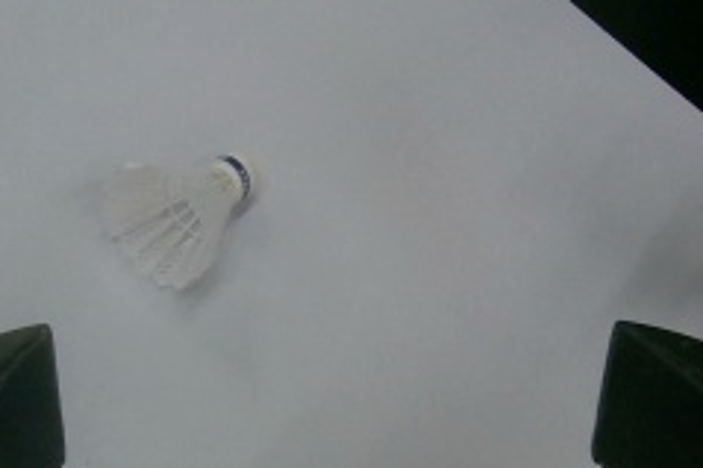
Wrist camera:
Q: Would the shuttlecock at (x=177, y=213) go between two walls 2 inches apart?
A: no
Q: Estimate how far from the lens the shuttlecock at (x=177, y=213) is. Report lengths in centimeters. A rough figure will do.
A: 34 centimeters
